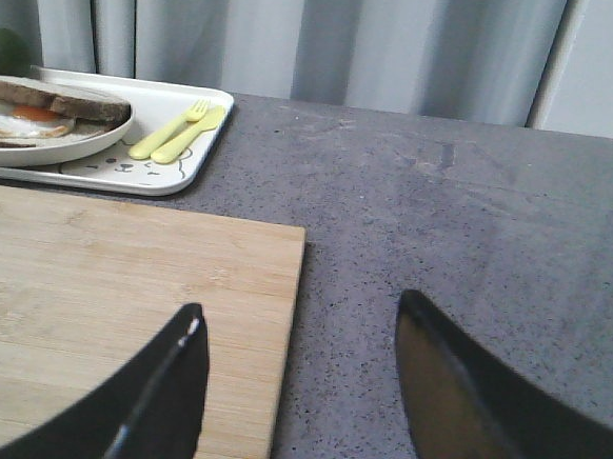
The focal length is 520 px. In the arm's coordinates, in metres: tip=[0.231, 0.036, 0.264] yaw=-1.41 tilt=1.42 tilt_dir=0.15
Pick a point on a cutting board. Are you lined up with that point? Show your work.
Cutting board: pixel (89, 300)
Going straight down, the gripper lands: below the image
Gap right in the image ≈ -0.125 m
Gap up in the image ≈ 0.163 m
Image right, in the arm's axes = (cos(yaw), sin(yaw)) = (cos(-1.41), sin(-1.41)) = (0.160, -0.987)
Image up, in the arm's axes = (-sin(yaw), cos(yaw)) = (0.987, 0.160)
Move = gap right × image right + gap up × image up = -0.125 × (0.160, -0.987) + 0.163 × (0.987, 0.160) = (0.141, 0.149) m
Goal = tip + move = (0.231, 0.036) + (0.141, 0.149) = (0.372, 0.185) m
Distance to move = √(0.141² + 0.149²) = 0.205 m
Lined up (within 0.02 m)? 0.205 ≥ 0.02, so no
